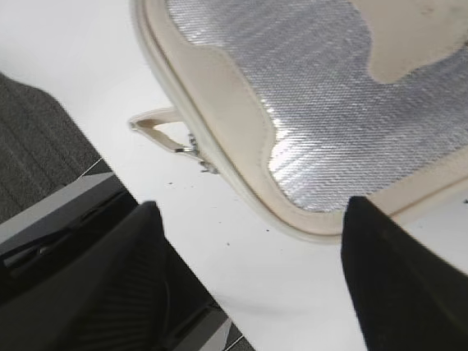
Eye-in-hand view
Operator: Work out where to send the fingers, relative to themselves, to reach the bag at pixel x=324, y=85.
A: left: 34 millimeters, up: 23 millimeters, forward: 81 millimeters B: right: 34 millimeters, up: 23 millimeters, forward: 81 millimeters C: left: 34 millimeters, down: 23 millimeters, forward: 81 millimeters D: right: 34 millimeters, down: 23 millimeters, forward: 81 millimeters
Robot: B: right: 34 millimeters, up: 23 millimeters, forward: 81 millimeters
